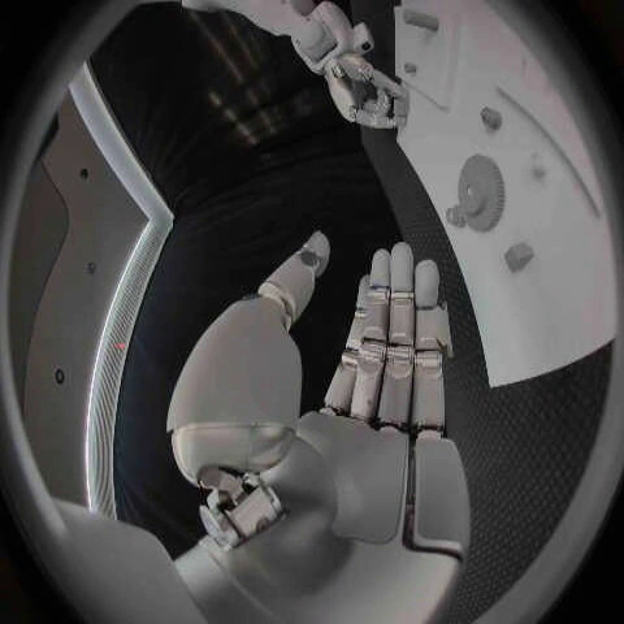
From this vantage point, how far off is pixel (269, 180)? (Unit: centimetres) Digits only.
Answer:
102.0
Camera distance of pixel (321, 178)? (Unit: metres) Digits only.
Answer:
0.837
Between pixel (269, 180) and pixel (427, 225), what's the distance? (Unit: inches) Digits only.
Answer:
42.3
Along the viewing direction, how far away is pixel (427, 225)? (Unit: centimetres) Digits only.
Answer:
26.3
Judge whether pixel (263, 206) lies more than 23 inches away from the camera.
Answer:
Yes
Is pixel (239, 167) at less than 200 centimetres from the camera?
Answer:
Yes
